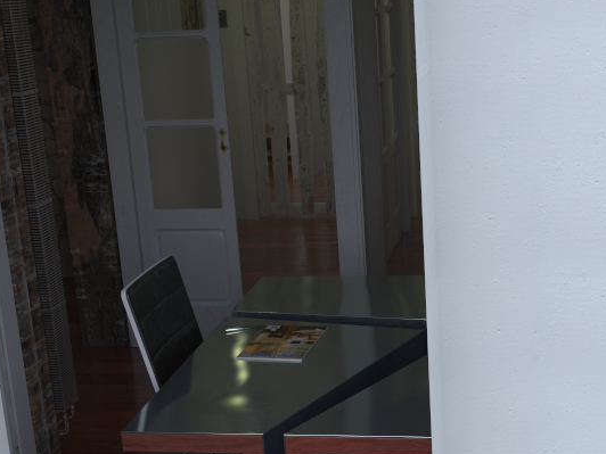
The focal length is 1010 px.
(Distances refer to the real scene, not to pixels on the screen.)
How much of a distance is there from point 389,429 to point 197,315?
2.73 meters

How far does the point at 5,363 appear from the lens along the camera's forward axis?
3582mm

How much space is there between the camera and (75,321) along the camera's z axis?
19.4ft

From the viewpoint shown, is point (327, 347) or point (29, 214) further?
point (29, 214)

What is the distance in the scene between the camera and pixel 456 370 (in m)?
1.98

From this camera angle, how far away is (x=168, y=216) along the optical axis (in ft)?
17.0

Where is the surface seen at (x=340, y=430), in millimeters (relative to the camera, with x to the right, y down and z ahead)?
(99, 543, 2688)

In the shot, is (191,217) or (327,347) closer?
(327,347)

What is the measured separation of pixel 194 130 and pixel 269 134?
5686 mm

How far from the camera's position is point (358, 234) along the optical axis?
4976 millimetres

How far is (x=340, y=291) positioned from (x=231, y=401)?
1029 millimetres

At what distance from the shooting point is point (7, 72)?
11.8 feet

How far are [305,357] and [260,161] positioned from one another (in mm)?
4881

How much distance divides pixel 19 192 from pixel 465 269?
2.19 metres

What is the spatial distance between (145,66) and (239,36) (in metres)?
2.82

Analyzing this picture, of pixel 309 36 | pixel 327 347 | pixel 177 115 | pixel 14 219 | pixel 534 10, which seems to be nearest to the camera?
pixel 534 10

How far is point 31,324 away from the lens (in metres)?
3.74

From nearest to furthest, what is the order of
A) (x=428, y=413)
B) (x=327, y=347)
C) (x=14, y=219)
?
1. (x=428, y=413)
2. (x=327, y=347)
3. (x=14, y=219)

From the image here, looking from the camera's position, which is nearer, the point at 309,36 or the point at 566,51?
the point at 566,51

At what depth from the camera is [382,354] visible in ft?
10.5

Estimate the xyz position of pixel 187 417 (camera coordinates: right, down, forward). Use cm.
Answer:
(-32, 53, 286)

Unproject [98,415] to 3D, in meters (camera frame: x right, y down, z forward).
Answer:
(-0.89, 0.83, 4.57)

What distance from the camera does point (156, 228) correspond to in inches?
205
